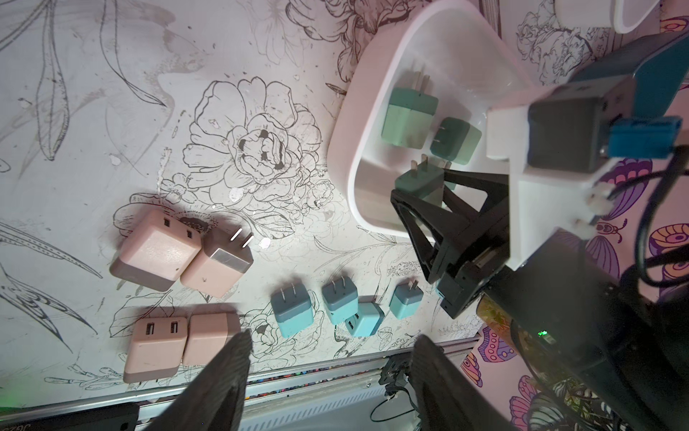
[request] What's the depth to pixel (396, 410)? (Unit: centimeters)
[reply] 62.8 centimeters
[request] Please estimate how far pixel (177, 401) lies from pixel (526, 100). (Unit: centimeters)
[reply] 17.1 centimeters
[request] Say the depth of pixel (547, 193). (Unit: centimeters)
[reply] 12.3 centimeters
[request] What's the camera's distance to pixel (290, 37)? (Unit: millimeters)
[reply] 177 millimeters
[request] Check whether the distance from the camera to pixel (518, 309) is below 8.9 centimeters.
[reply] nope
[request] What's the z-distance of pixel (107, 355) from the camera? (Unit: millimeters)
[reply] 215 millimeters
